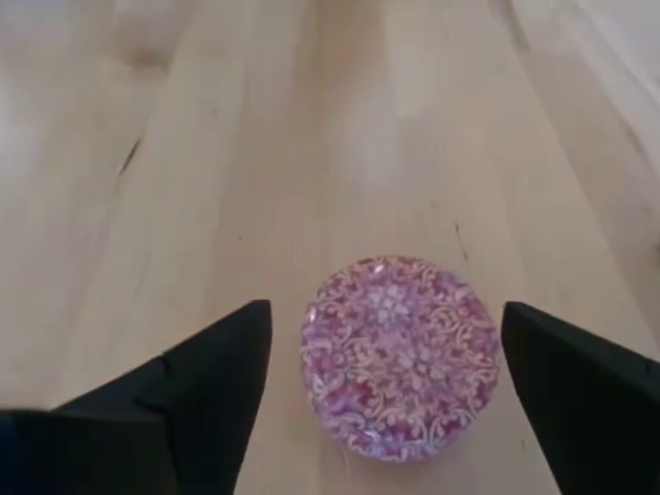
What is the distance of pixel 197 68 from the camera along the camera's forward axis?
0.288m

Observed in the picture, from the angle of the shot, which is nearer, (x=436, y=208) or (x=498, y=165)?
(x=436, y=208)

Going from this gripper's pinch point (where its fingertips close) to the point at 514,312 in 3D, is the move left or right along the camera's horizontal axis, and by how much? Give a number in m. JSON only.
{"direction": "right", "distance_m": 0.026}

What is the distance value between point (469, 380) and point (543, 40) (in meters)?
0.305

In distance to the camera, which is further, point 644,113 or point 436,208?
point 644,113

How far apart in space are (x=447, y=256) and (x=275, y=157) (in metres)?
0.104

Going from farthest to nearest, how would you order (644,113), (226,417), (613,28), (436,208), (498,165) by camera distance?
1. (613,28)
2. (644,113)
3. (498,165)
4. (436,208)
5. (226,417)

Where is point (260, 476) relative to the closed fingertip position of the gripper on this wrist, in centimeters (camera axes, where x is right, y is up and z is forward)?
(-3.8, -5.7, 3.9)

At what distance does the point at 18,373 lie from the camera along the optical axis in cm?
16.6

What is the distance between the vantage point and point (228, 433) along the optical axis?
81 millimetres

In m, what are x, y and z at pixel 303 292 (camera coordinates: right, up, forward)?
(-0.011, -0.019, 0.190)

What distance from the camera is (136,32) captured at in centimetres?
31.2

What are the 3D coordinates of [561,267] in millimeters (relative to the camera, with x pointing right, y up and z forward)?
(108, -9, 202)

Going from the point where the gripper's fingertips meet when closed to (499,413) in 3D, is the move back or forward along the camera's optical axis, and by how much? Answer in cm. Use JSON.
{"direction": "forward", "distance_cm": 5.2}

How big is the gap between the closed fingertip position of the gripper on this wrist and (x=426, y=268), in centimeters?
4.5

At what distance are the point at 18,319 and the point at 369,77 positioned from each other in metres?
0.230

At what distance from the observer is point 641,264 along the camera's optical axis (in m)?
0.204

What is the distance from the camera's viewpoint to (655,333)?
182 mm

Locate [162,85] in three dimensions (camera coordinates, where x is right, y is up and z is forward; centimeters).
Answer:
(-10.2, 9.9, 27.5)

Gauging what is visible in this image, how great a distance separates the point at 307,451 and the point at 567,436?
0.313 ft

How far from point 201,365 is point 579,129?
274 millimetres

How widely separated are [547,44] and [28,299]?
36.2 cm

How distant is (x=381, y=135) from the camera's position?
254mm

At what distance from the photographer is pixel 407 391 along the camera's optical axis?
12.7 centimetres

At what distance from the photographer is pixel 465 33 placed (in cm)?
33.0

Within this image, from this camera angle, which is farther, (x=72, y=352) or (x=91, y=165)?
(x=91, y=165)

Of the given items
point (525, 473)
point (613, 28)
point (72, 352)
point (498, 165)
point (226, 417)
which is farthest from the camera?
point (613, 28)
